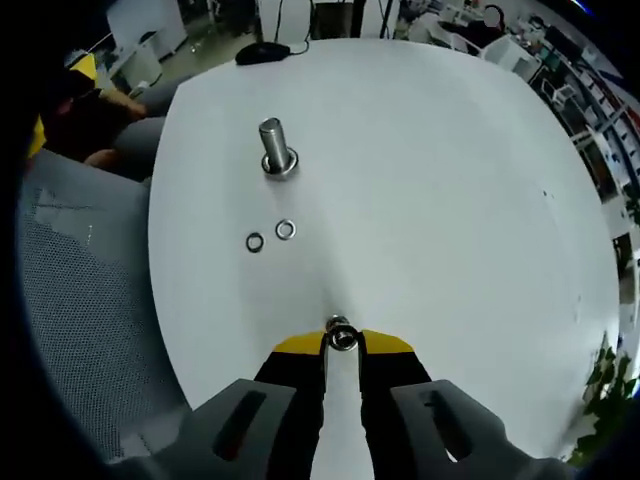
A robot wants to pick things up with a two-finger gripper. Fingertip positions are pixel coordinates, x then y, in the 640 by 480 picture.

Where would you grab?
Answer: [[248, 155], [304, 145]]

